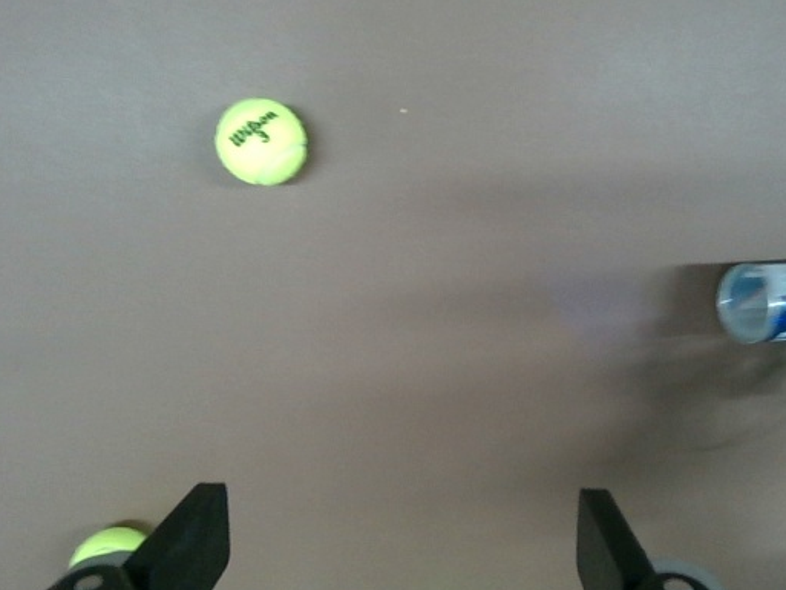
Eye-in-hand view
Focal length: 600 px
Please check if the tennis ball at (261, 138)'s width goes beyond 2 inches.
a) No
b) Yes
=> b) Yes
How far do you reckon the tennis ball at (261, 138) is from the can at (779, 302)?
a) 7.4 inches
b) 11.5 inches
c) 18.0 inches
=> c) 18.0 inches
